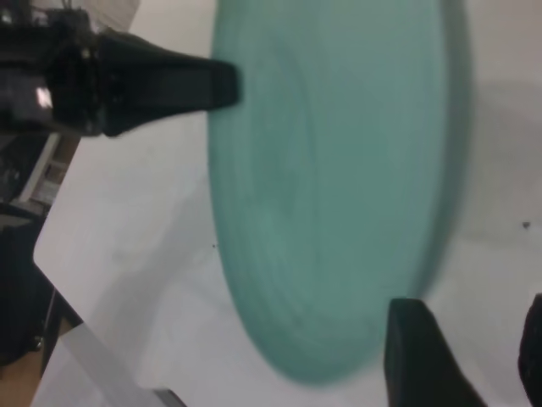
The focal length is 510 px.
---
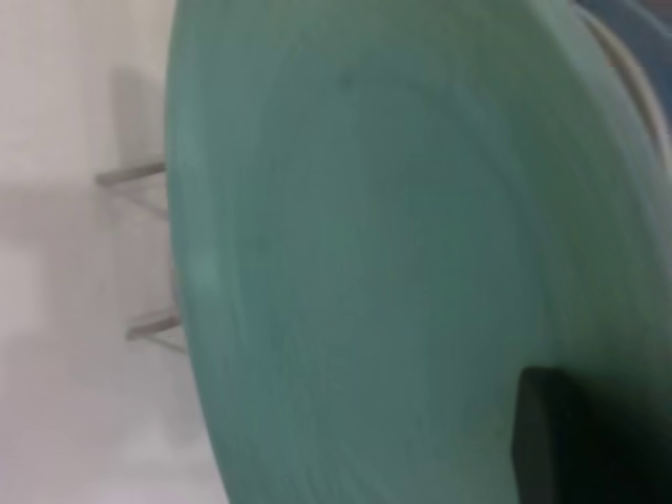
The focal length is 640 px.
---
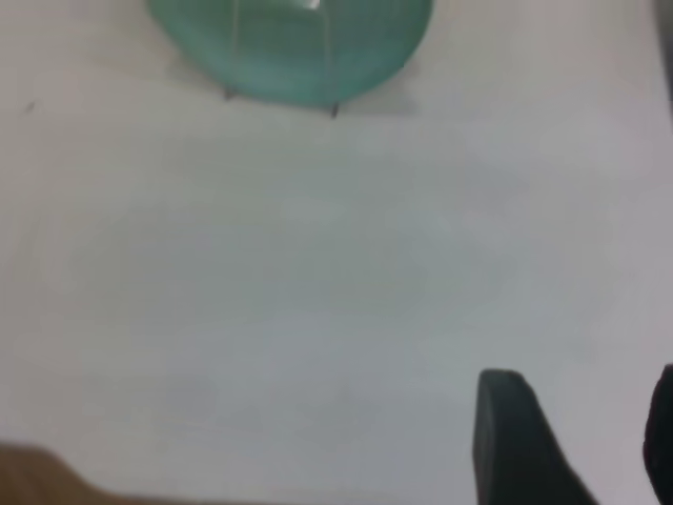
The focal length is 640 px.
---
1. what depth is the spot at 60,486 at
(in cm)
Around 38.1cm.
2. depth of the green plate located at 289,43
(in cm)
50.1cm or so.
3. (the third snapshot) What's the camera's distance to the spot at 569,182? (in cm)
49.9cm, roughly.
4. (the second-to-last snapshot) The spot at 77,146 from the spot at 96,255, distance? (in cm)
It's about 5.8cm.
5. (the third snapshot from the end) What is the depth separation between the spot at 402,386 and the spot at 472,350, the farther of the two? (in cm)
21.6cm, approximately.
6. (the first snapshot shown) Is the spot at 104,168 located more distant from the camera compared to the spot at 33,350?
nope
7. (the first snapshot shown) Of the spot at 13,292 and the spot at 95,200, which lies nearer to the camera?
The spot at 95,200 sits closer.
